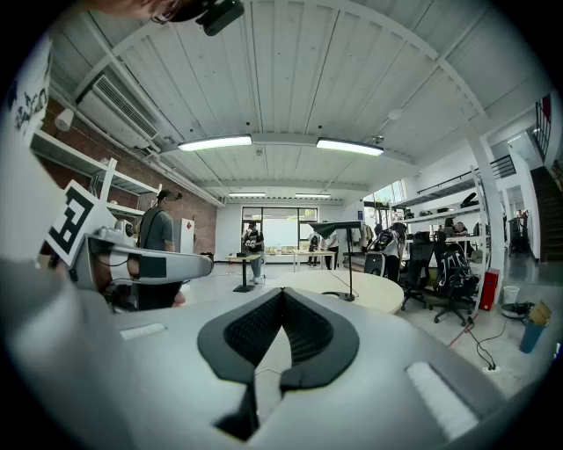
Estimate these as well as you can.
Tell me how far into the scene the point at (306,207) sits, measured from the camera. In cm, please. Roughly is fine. Depth: 446 cm.
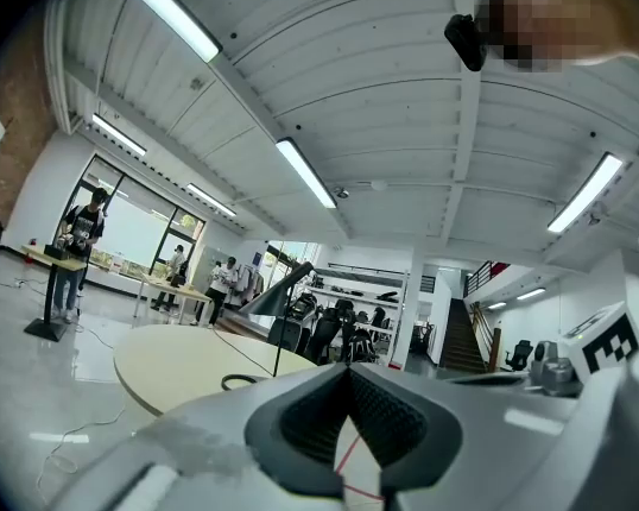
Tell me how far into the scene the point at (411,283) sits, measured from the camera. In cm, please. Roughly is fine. Depth: 254 cm.
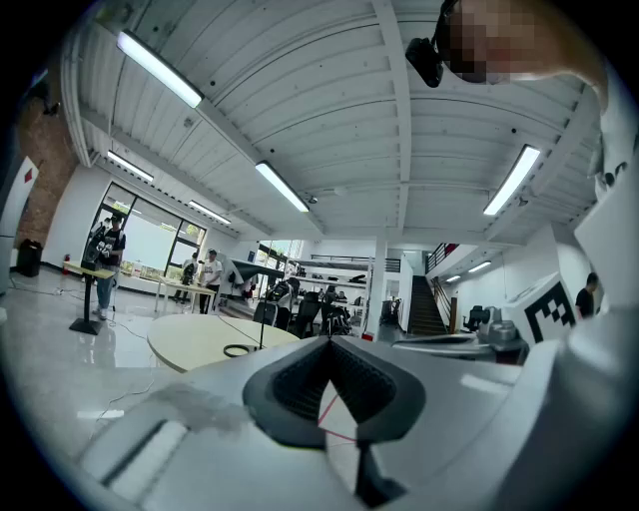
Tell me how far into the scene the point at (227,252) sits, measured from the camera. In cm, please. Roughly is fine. Depth: 411 cm.
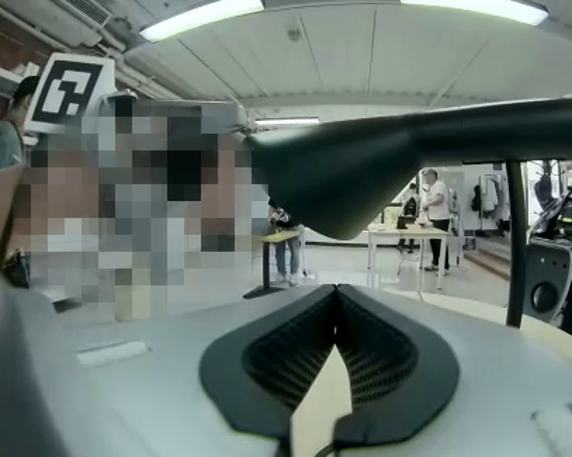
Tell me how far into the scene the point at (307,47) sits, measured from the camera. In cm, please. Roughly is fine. Depth: 162 cm.
